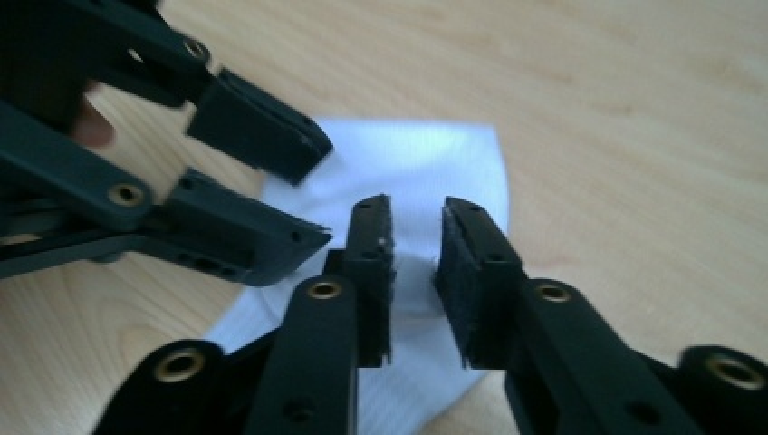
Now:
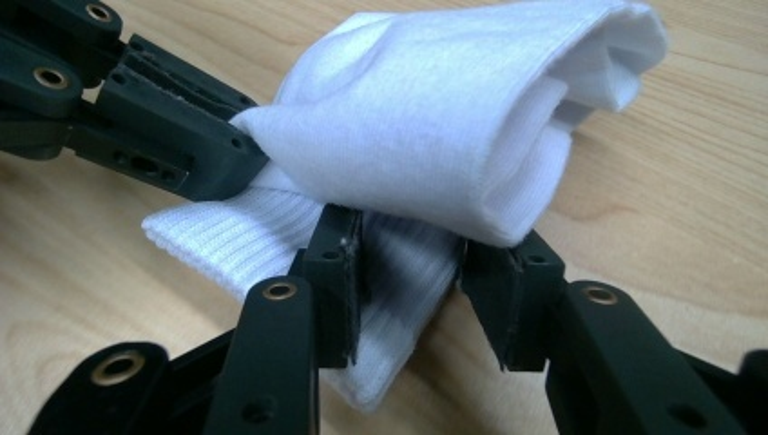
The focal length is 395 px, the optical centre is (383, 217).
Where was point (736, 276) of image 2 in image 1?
[647, 322]
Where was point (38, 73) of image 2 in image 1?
moved
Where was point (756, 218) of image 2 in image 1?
[672, 279]
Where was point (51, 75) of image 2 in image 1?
moved
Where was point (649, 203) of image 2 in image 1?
[591, 259]
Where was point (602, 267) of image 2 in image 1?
hidden
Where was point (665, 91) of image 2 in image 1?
[622, 169]
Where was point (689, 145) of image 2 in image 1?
[632, 216]
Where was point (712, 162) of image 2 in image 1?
[648, 231]
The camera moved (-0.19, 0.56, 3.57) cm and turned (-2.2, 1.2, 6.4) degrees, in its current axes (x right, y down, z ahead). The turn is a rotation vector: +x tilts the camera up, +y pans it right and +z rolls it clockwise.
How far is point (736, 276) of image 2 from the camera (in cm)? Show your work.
Match in image 1: (647, 322)
Lens distortion: small
Corrected for the turn = (647, 322) rotated by (2.2, -1.2, -6.4) degrees = (642, 276)
Shift in x = 642 - 736 = -94 px
Pixels from centre = 642 - 383 = 259 px
Depth = (focal length * move right - pixels from centre * move ahead) / shift = (395 * (-0.19) - 259 * 3.57) / (-94) = (-75.05 - 924.63) / (-94) = -999.68 / (-94) = 10.6 cm
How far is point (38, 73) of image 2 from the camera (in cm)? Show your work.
Match in image 1: it moved, so can't triangulate
Estimated depth ~ 8.1 cm
